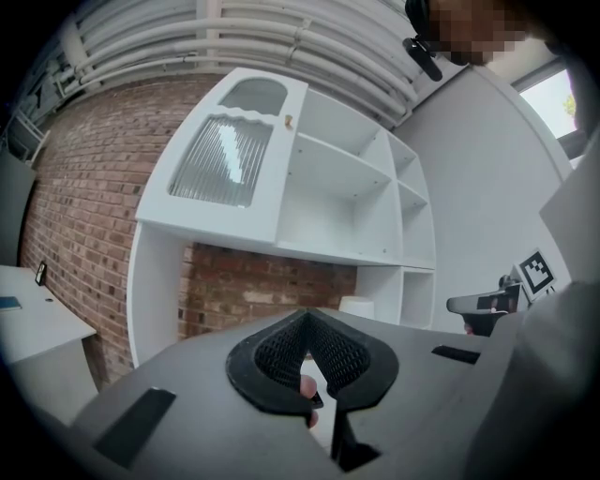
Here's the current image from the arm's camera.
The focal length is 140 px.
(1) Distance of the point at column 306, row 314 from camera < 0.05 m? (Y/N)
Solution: N
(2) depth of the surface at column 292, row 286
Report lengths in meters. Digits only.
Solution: 0.577
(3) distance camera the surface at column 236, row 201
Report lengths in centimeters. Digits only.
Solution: 25.3
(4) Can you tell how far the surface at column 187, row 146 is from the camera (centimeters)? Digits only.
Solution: 22.7
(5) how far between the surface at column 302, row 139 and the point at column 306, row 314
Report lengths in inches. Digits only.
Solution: 16.8
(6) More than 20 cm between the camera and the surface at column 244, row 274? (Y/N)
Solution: Y
